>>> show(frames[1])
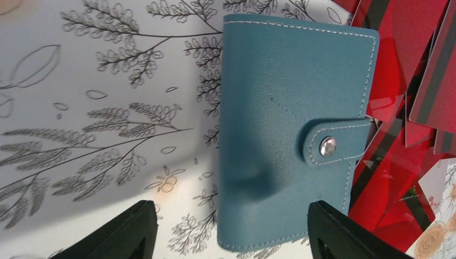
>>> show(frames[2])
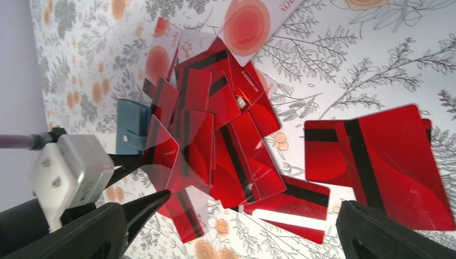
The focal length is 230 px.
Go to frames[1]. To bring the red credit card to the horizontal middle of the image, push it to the left.
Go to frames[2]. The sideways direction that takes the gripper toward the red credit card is right.
